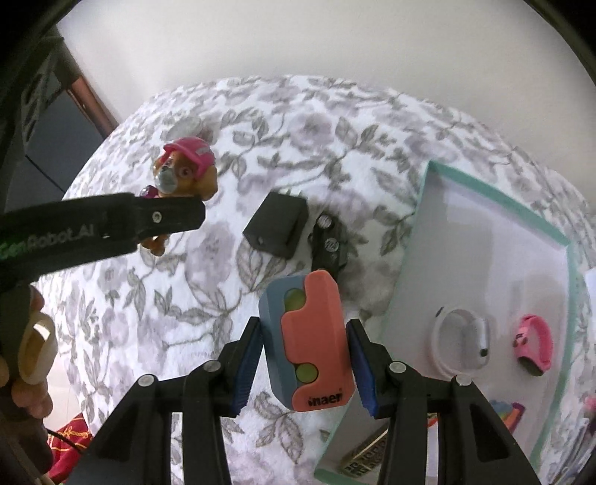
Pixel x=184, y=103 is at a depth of 388 mm.
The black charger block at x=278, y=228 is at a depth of 182 mm.
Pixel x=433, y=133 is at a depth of 239 mm.
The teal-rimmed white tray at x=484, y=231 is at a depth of 178 mm.
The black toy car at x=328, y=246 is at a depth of 169 mm.
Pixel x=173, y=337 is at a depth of 188 mm.
